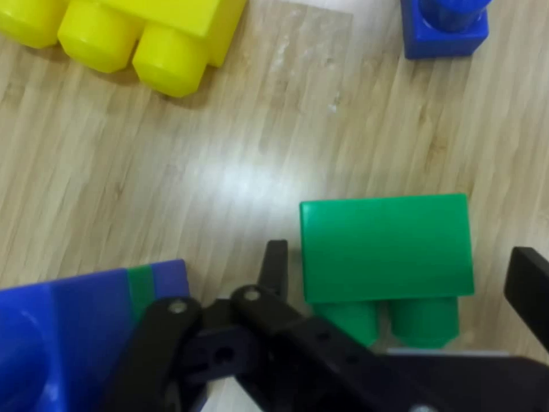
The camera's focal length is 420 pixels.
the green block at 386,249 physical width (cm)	6
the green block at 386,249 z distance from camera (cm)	15
